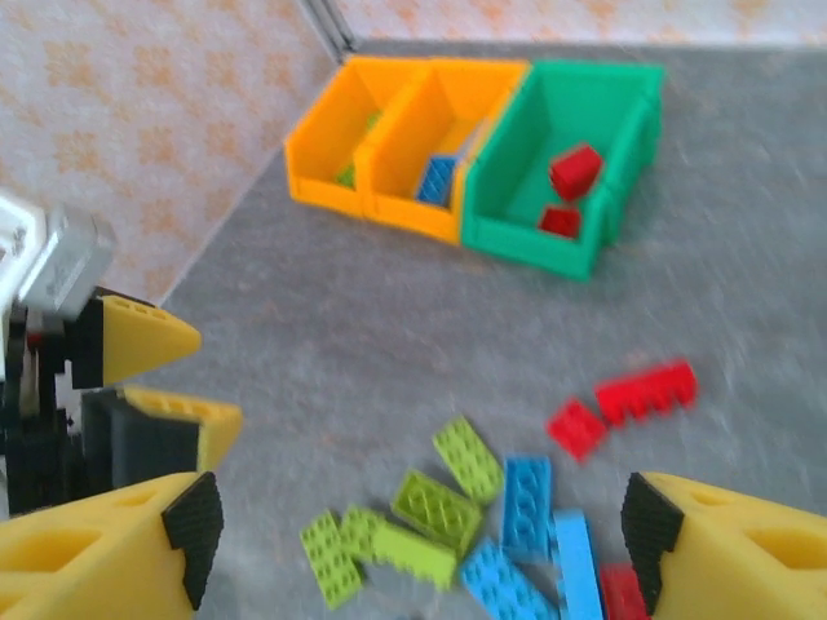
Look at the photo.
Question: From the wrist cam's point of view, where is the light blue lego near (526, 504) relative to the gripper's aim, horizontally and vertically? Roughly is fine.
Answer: 3 inches right and 8 inches down, roughly.

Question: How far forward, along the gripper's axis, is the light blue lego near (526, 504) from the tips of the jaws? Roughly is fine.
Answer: About 7 inches, forward only.

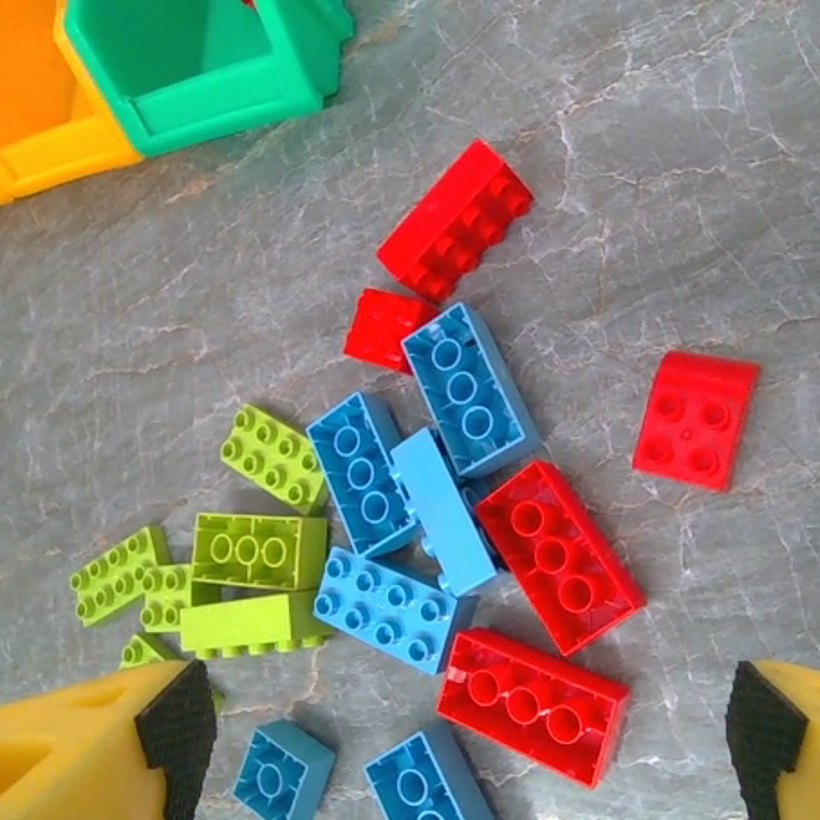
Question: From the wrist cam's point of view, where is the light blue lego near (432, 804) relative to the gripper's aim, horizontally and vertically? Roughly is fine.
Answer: 1 inch left and 7 inches down, roughly.

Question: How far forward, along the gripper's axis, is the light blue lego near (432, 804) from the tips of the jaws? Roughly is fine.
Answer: About 4 inches, forward only.

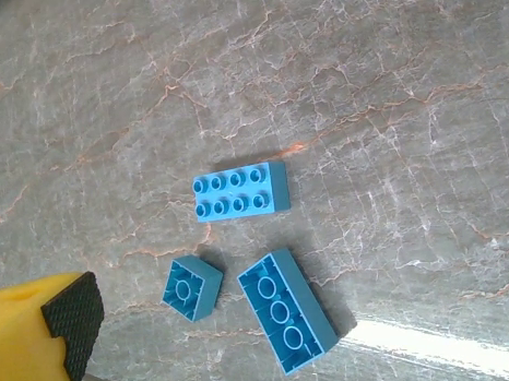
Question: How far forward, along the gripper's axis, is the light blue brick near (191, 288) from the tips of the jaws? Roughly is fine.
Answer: About 6 inches, forward only.

